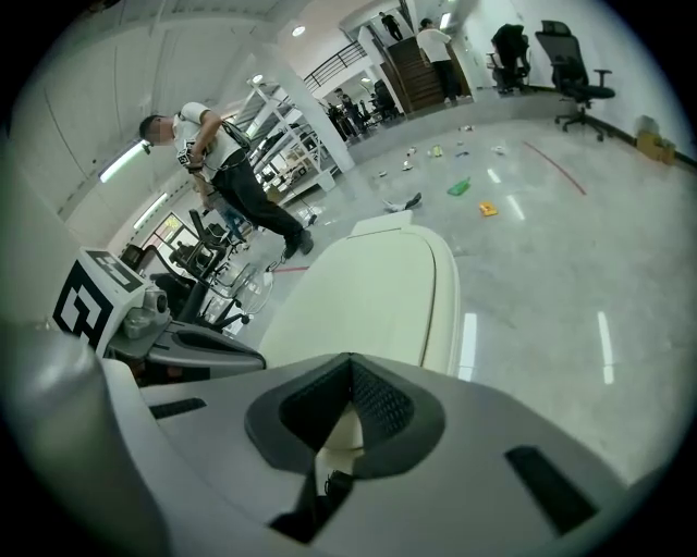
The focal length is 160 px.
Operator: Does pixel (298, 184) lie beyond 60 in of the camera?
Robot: yes
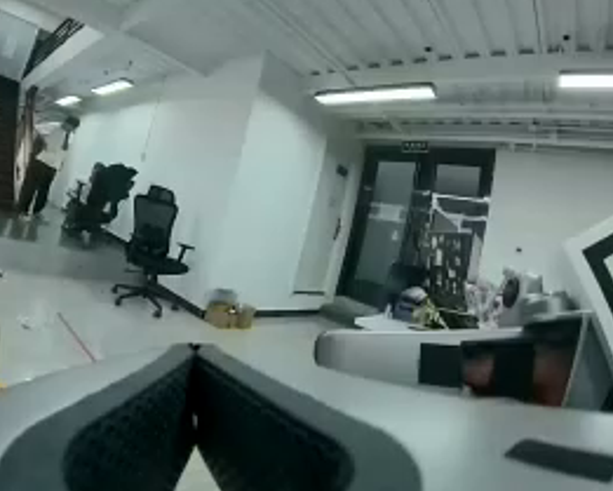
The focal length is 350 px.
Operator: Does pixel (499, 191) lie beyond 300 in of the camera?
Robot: no
